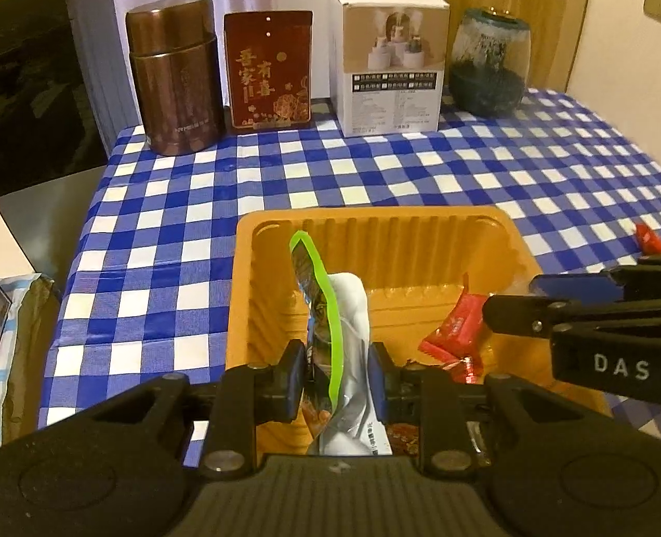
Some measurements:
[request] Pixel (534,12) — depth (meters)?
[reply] Approx. 0.519 m
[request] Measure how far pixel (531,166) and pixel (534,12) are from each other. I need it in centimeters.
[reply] Approx. 35.5 cm
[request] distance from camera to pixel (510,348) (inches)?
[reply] Approx. 10.3 in
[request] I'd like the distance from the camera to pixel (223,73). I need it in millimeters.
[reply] Approx. 462 mm
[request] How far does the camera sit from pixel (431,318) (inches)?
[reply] Approx. 11.9 in
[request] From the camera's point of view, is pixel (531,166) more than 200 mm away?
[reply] Yes
